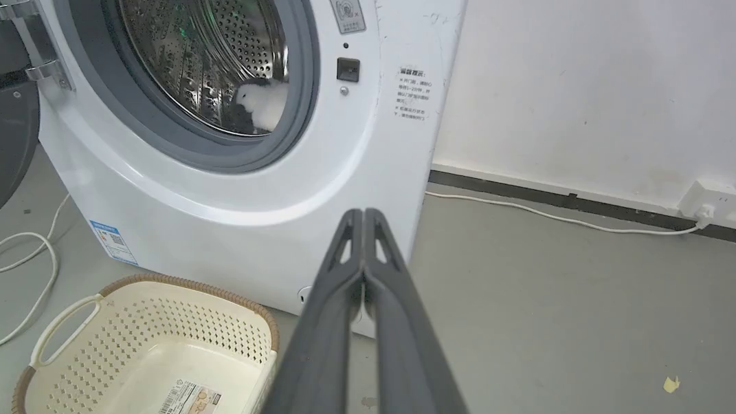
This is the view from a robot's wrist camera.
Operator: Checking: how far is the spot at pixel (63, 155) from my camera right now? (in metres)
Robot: 0.505m.
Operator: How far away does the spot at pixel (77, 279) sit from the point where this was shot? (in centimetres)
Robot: 67.6cm.
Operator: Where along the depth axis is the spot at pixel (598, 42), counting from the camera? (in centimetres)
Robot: 68.5cm.
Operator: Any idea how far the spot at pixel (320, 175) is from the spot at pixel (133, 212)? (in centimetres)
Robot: 36.8cm.
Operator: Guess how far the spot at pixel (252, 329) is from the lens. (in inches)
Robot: 20.2in.
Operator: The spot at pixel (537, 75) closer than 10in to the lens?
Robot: No.
